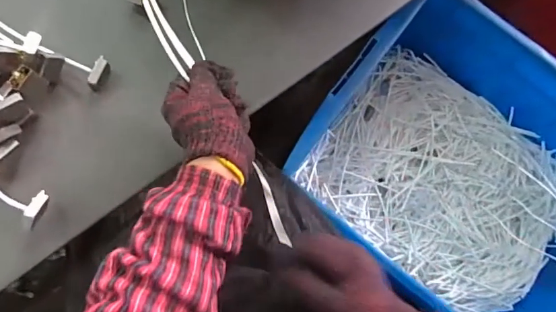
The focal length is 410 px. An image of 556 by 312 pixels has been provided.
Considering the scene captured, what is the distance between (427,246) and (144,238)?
66.7 cm

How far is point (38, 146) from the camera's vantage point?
0.48 metres

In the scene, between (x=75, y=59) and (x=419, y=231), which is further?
(x=419, y=231)

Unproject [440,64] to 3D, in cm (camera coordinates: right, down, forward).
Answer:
(32.7, -18.5, 83.9)

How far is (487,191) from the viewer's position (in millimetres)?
834

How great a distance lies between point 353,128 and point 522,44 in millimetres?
317

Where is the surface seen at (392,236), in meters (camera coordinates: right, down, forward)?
(0.229, 0.162, 0.836)

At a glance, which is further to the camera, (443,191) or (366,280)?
(443,191)

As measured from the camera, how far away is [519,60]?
0.72m

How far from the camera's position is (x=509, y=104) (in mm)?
807

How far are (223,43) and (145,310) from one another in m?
0.34

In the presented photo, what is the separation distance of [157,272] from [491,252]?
73.0cm

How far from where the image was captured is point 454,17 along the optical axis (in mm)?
734

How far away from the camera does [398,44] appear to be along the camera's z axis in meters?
0.84

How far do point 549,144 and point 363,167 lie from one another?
365mm

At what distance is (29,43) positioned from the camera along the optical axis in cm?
43.2

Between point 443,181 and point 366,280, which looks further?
point 443,181

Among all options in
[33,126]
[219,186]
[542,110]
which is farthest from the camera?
[542,110]

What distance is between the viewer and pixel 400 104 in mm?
844

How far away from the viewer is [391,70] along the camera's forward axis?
85.3 centimetres

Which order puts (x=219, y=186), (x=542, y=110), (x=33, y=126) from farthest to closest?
(x=542, y=110)
(x=33, y=126)
(x=219, y=186)

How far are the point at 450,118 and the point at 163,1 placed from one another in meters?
0.59

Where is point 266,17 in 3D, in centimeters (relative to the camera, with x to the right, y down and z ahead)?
(-1.5, -17.9, 53.1)
